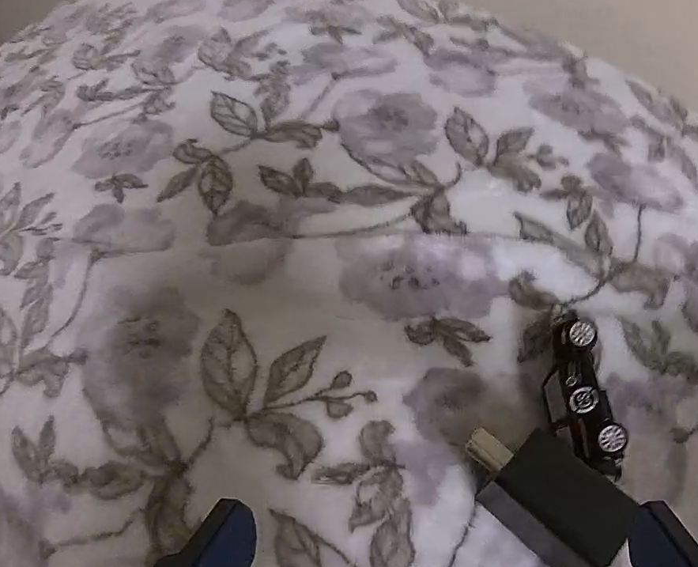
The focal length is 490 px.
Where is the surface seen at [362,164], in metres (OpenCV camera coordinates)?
(0.006, -0.065, 0.263)

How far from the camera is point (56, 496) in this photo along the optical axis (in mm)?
171

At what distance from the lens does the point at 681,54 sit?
0.979ft

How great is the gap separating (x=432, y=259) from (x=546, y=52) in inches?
9.50

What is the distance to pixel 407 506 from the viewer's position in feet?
0.555

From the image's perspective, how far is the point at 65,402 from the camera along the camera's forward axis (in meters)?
0.194

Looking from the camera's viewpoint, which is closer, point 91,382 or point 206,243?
point 91,382

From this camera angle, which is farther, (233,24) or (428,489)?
(233,24)

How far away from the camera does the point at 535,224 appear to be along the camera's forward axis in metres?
0.239

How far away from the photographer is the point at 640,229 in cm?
23.9

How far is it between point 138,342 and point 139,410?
0.105ft

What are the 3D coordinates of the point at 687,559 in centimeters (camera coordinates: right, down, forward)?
(6.5, 5.2, 6.6)

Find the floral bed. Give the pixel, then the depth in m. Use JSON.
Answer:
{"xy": [141, 272], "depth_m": 0.226}

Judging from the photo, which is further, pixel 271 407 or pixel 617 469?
pixel 271 407

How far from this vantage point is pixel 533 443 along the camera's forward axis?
5.75 inches

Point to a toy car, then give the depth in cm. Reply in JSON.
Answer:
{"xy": [584, 395], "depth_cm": 16.2}

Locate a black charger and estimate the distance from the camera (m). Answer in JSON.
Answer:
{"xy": [556, 513], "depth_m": 0.131}

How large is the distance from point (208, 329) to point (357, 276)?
0.232ft

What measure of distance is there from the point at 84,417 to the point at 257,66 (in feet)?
0.829

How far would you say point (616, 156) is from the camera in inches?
10.71
